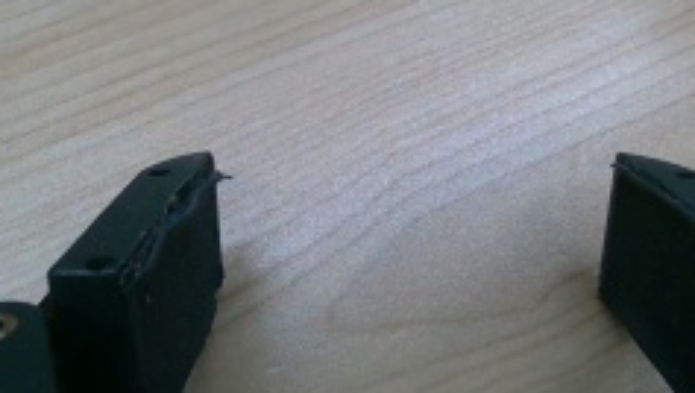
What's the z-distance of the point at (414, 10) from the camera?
0.137 m
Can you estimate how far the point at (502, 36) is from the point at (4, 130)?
0.103 m
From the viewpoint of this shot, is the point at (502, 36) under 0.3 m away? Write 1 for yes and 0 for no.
1
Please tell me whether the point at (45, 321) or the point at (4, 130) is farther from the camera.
the point at (4, 130)
